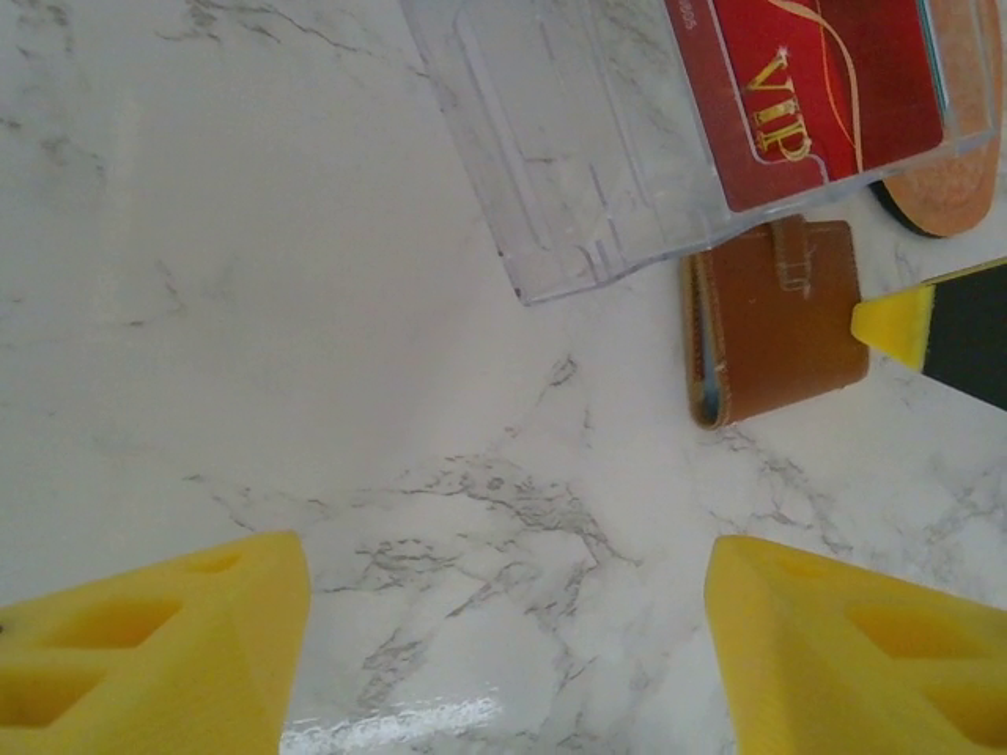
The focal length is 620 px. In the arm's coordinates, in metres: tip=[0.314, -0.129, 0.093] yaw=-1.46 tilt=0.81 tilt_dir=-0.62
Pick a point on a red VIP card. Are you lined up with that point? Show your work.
Red VIP card: pixel (803, 95)
Where the gripper would land if lowered vertically: (329, 497)
Gap right in the image ≈ 0.100 m
Gap up in the image ≈ 0.109 m
Image right, in the arm's axes = (cos(yaw), sin(yaw)) = (cos(-1.46), sin(-1.46)) = (0.111, -0.994)
Image up, in the arm's axes = (-sin(yaw), cos(yaw)) = (0.994, 0.111)
Move = gap right × image right + gap up × image up = 0.100 × (0.111, -0.994) + 0.109 × (0.994, 0.111) = (0.119, -0.087) m
Target = tip + move = (0.314, -0.129) + (0.119, -0.087) = (0.433, -0.216) m
Distance to move = √(0.119² + (-0.087)²) = 0.147 m
Lined up (within 0.02 m)? 0.147 ≥ 0.02, so no
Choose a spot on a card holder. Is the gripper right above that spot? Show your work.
Card holder: pixel (779, 323)
Where the gripper would land if lowered vertically: (329, 497)
Gap right in the image ≈ 0.175 m
Gap up in the image ≈ 0.059 m
Image right, in the arm's axes = (cos(yaw), sin(yaw)) = (cos(-1.46), sin(-1.46)) = (0.111, -0.994)
Image up, in the arm's axes = (-sin(yaw), cos(yaw)) = (0.994, 0.111)
Move = gap right × image right + gap up × image up = 0.175 × (0.111, -0.994) + 0.059 × (0.994, 0.111) = (0.078, -0.167) m
Target = tip + move = (0.314, -0.129) + (0.078, -0.167) = (0.392, -0.296) m
Distance to move = √(0.078² + (-0.167)²) = 0.184 m
Lined up (within 0.02 m)? 0.184 ≥ 0.02, so no
